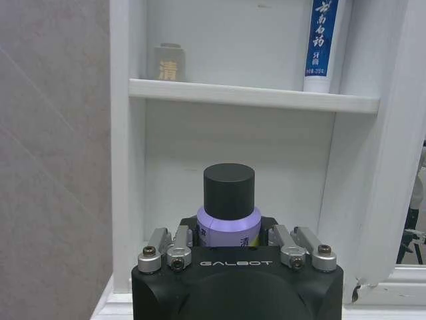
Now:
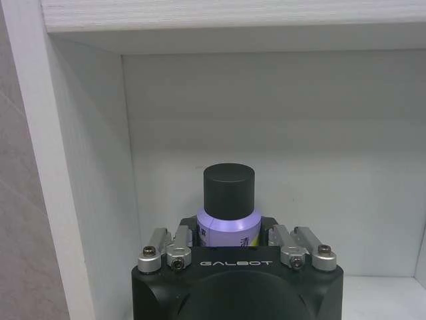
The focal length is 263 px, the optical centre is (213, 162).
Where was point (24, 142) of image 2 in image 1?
[66, 146]
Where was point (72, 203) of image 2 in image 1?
[124, 183]
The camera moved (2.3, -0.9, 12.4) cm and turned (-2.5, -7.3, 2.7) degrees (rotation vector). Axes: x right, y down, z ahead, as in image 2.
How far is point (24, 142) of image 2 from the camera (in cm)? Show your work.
Match in image 1: (66, 146)
Lens distortion: small
Without the rotation = (66, 146) rotated by (2.5, 7.3, -2.7) degrees = (106, 142)
Parallax in x = 106 - 24 = 82 px
Pixels from centre = 106 - 213 = -107 px
Depth = (focal length · move right - pixels from centre · move ahead) / parallax = (263 · 2.3 - (-107) · 12.4) / 82 = (604.9 - (-1326.8)) / 82 = 1931.7 / 82 = 23.6 cm
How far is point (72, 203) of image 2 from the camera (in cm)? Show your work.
Match in image 1: (124, 183)
Lens distortion: small
Without the rotation = (124, 183) rotated by (2.5, 7.3, -2.7) degrees = (161, 174)
Parallax in x = 161 - 72 = 89 px
Pixels from centre = 161 - 213 = -52 px
Depth = (focal length · move right - pixels from centre · move ahead) / parallax = (263 · 2.3 - (-52) · 12.4) / 89 = (604.9 - (-644.8)) / 89 = 1249.7 / 89 = 14.0 cm
